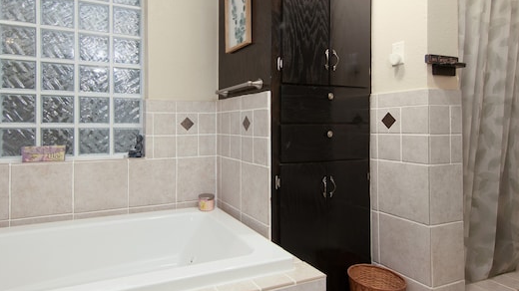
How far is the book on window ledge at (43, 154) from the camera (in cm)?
179.4
